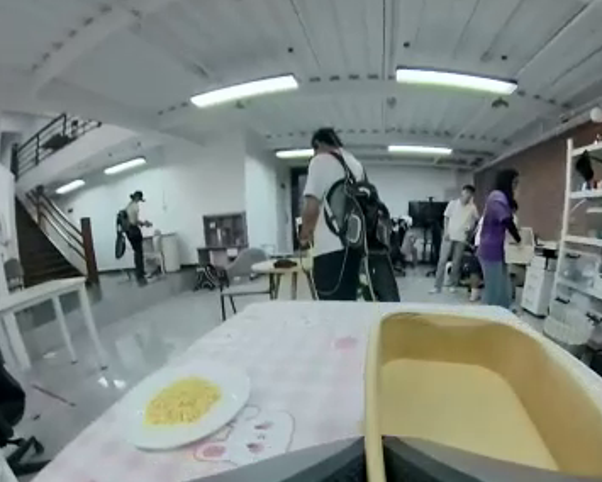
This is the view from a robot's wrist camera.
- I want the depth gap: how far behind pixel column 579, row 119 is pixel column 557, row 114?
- about 0.51 m
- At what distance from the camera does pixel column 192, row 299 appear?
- about 4.35 m
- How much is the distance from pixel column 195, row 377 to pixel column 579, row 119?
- about 4.44 m
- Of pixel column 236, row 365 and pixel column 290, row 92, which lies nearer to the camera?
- pixel column 236, row 365
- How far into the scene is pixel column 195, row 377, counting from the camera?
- about 0.30 m
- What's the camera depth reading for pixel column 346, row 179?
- about 1.46 m
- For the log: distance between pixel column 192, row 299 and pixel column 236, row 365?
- about 4.44 m
